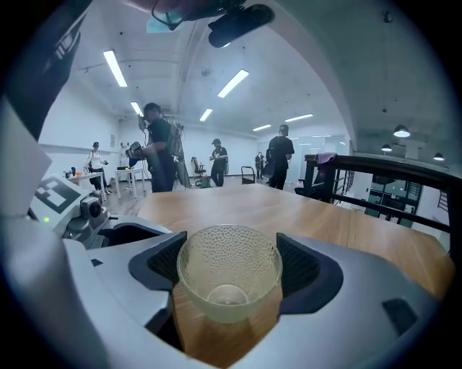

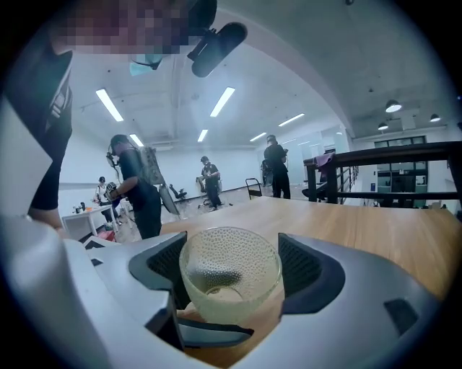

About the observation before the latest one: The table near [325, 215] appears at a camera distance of 0.35 m.
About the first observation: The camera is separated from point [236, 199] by 0.56 m.
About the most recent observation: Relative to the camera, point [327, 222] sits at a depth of 0.34 m.
